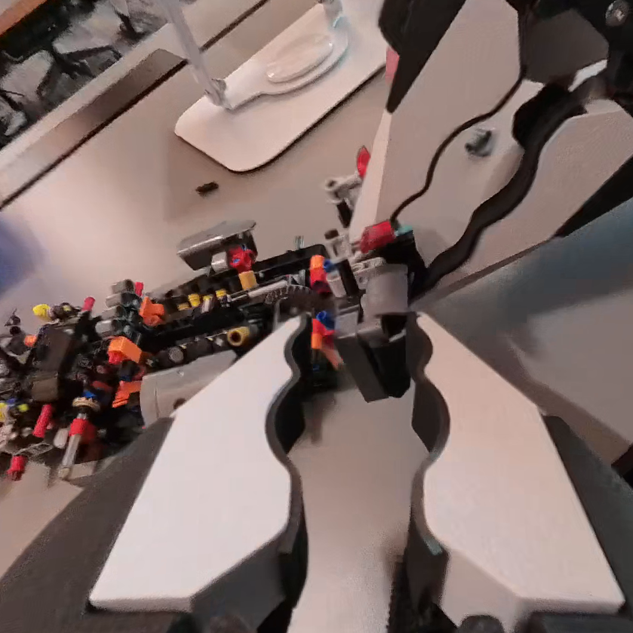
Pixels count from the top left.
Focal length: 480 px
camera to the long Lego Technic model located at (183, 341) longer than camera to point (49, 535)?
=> yes
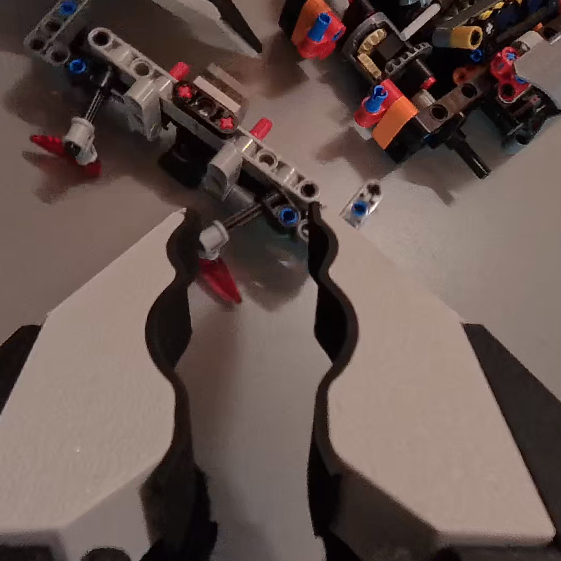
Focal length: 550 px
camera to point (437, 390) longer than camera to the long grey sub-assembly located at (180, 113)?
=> no
